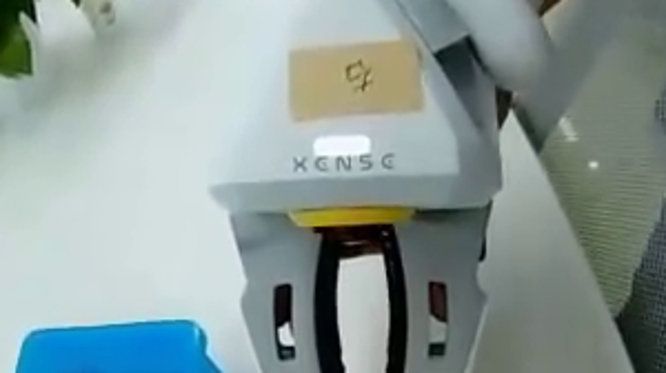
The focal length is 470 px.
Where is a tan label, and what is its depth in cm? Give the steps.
Location: (354, 78)
Edges: (290, 85), (420, 74)
Apparent size = sqrt((420 - 290)**2 + (85 - 74)**2) = 130 px
Real size ~ 2.4 cm
Depth = focal length * real size / apparent size = 470 * 2.4 / 130 = 8.7 cm
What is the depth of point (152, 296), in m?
0.29
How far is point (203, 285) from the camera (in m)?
0.29
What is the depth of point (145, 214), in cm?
33.8
